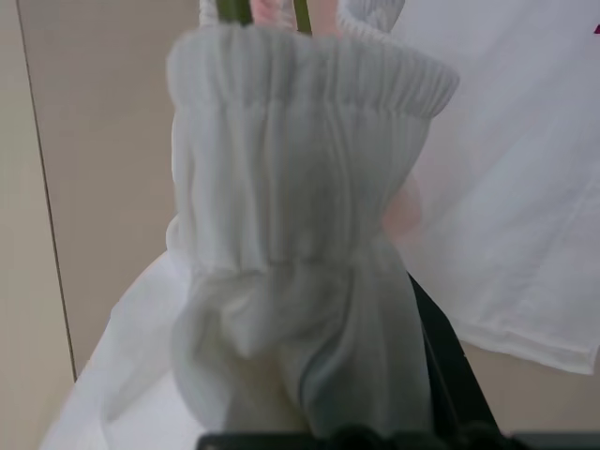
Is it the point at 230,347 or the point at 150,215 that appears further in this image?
the point at 150,215

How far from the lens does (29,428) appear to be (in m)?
0.233

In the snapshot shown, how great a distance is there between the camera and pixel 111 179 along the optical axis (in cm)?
24.1

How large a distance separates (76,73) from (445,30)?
0.263 metres

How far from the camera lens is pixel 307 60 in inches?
4.37

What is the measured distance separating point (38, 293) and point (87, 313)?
5.1cm

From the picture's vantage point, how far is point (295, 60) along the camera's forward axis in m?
0.110

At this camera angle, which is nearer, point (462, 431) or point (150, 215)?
point (462, 431)

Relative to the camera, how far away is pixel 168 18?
0.817 feet

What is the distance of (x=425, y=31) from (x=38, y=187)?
0.279 m

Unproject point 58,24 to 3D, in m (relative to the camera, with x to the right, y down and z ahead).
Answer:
(-0.196, -0.166, 0.297)

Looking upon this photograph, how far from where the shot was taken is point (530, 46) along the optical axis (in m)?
0.163

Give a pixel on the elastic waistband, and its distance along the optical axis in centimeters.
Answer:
[300,169], 11.6 centimeters

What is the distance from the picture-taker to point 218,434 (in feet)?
0.226

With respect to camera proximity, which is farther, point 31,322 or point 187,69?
point 31,322

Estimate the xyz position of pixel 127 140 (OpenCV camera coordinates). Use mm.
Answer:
(-113, -58, 242)

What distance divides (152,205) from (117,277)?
4.9 cm

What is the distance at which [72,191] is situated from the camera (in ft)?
0.835
